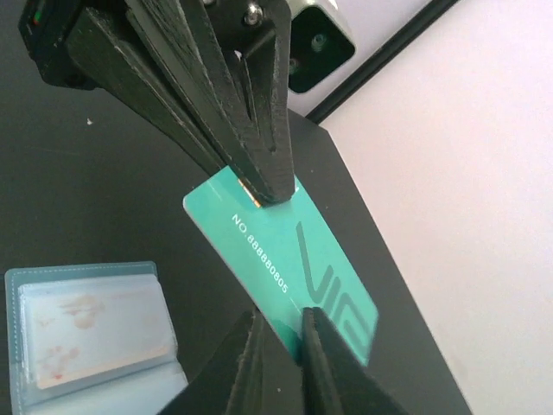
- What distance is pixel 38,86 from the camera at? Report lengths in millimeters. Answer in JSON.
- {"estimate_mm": 317}
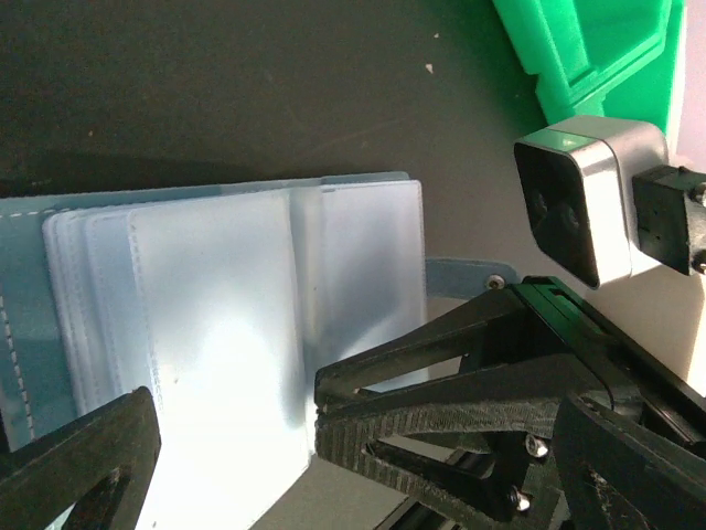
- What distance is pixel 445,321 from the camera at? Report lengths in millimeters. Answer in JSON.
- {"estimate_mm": 157}
